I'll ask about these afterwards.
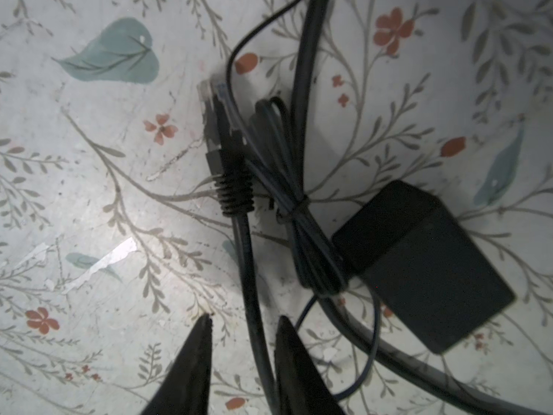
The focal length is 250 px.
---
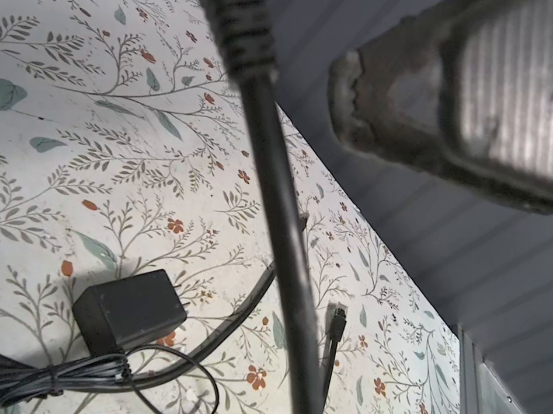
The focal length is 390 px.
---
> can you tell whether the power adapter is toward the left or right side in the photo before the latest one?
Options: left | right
right
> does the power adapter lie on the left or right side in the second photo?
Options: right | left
left
